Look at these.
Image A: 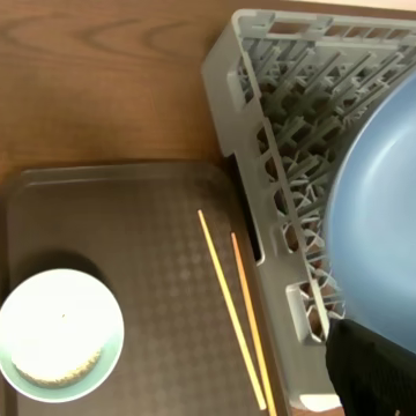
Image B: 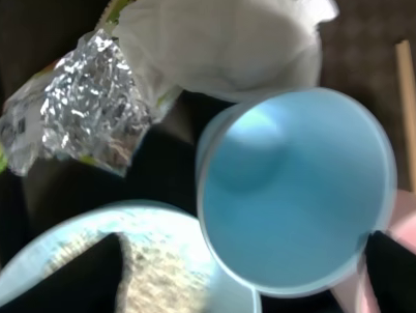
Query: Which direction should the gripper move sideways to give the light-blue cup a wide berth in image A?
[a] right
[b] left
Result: [a] right
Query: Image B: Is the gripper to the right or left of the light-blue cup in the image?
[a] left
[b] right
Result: [a] left
